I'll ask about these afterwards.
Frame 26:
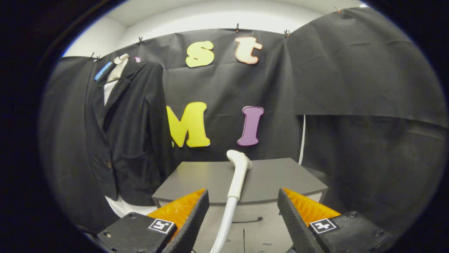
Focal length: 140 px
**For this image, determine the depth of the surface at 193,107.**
approximately 846mm

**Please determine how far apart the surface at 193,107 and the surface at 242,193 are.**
approximately 655mm

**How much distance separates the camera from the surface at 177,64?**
approximately 839mm

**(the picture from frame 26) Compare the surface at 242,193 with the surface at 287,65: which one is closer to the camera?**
the surface at 242,193

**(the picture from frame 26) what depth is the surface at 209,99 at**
approximately 865mm

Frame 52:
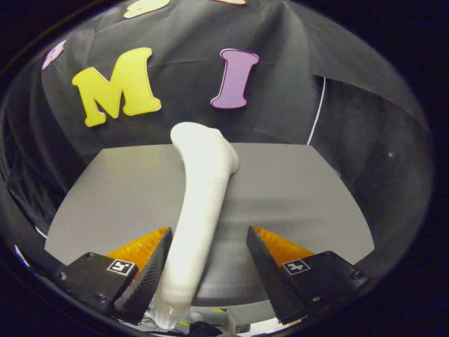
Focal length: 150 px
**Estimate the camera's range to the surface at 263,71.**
approximately 449mm

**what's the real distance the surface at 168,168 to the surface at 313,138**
approximately 648mm

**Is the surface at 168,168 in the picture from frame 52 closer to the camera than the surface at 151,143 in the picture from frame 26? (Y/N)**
Y

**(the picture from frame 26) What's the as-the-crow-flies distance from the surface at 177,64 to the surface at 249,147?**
approximately 845mm

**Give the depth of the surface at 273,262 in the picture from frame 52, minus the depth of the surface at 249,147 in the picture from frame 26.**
-857mm

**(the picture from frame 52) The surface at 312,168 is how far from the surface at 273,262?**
approximately 210mm

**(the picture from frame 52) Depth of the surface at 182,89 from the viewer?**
approximately 456mm

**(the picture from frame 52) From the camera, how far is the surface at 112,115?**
approximately 417mm

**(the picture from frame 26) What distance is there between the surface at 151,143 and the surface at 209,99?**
approximately 529mm

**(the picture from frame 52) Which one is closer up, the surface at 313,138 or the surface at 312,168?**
the surface at 312,168

